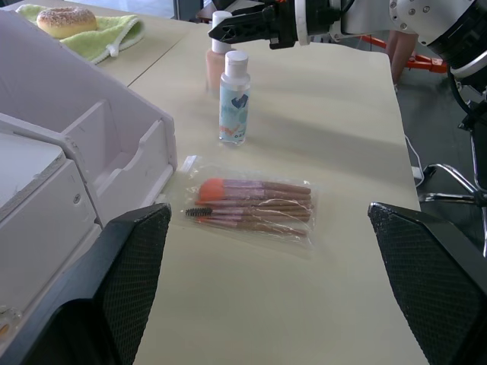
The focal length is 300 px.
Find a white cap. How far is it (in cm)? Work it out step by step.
Pixel: (236, 58)
Opposite edges: (236, 51), (236, 77)
Span in pixels = 77 - 51 = 26 px
True span ≈ 2.5 cm
Depth = focal length · true span / span in pixels = 300 · 2.5 / 26 = 28.8 cm
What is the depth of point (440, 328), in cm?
6.6
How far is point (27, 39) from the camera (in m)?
0.231
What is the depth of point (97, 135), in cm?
24.6
